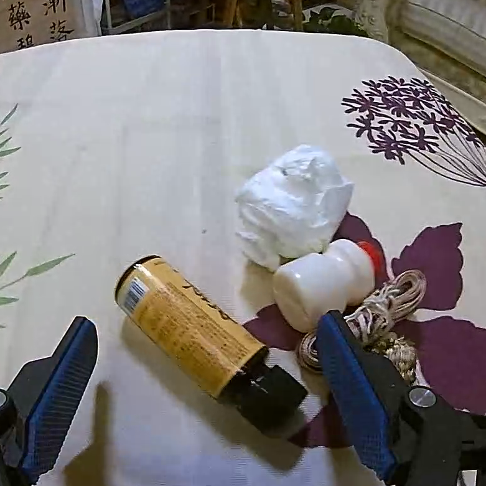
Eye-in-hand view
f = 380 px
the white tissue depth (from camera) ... 13 centimeters
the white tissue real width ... 5 centimeters
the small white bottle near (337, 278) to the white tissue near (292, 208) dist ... 3 centimeters
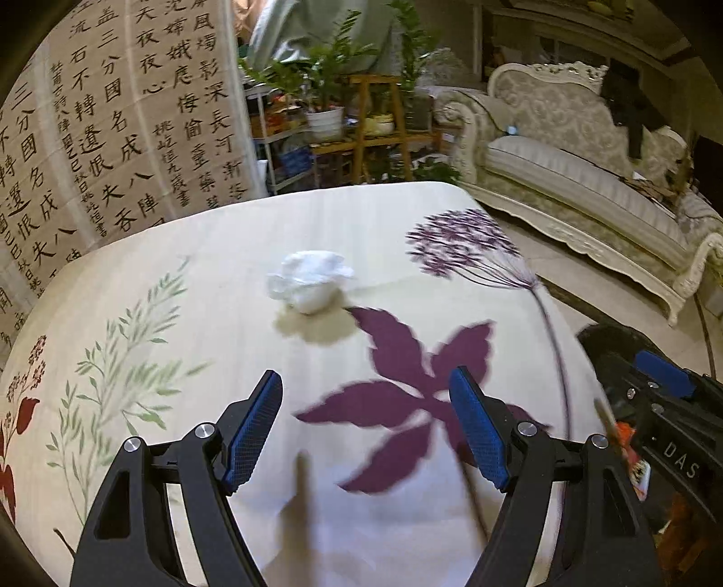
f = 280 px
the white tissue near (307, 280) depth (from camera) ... 17 centimeters
